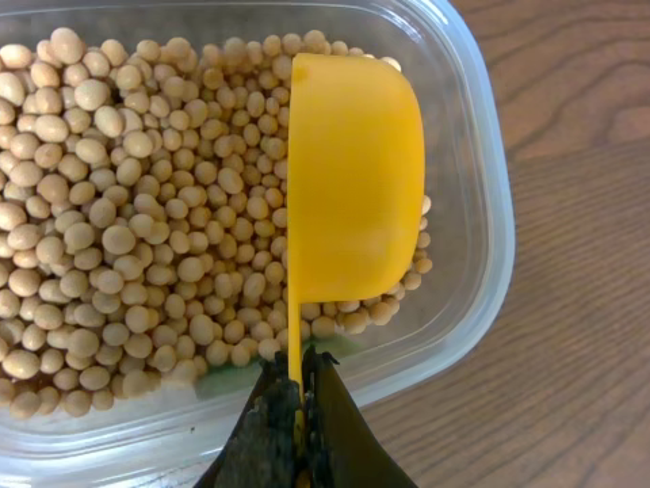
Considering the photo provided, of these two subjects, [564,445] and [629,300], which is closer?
[564,445]

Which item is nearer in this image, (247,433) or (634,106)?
(247,433)

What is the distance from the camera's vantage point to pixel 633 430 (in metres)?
0.258

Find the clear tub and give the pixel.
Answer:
[474, 290]

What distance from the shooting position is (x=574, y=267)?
0.246m

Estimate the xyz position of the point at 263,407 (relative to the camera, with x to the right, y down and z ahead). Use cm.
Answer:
(-1.0, 2.7, 7.1)

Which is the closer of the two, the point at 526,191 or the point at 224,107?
the point at 224,107

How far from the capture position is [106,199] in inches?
4.23

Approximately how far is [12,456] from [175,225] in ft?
0.208

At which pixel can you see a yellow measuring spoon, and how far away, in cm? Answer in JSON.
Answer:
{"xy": [352, 178], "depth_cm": 9.3}

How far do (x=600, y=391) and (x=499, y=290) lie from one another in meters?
0.167

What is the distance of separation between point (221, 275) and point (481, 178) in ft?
0.265

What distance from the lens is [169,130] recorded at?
117 mm

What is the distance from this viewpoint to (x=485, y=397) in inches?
8.67

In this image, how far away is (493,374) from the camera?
8.77 inches

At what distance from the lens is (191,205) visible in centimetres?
11.9

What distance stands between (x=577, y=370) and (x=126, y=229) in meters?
0.239

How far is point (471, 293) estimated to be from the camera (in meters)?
0.131

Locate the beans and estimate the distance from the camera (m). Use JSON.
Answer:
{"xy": [103, 231], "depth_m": 0.107}

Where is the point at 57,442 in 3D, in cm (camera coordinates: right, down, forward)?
(-6.0, 4.4, 9.3)
